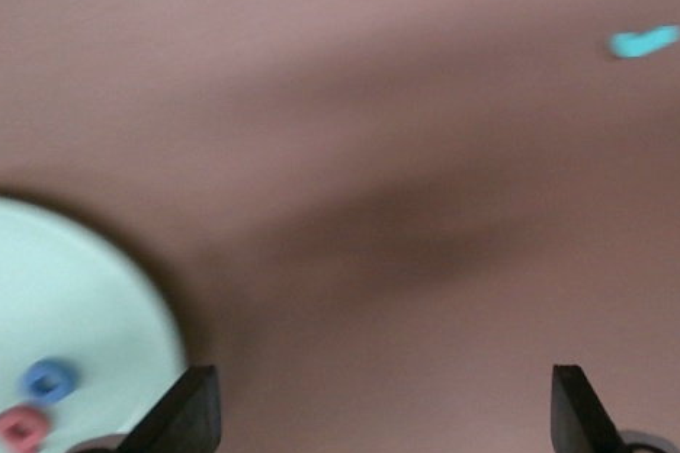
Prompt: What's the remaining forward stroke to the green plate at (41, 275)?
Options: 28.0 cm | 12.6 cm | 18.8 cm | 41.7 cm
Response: 12.6 cm

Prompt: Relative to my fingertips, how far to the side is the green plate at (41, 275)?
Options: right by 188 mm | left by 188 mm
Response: left by 188 mm

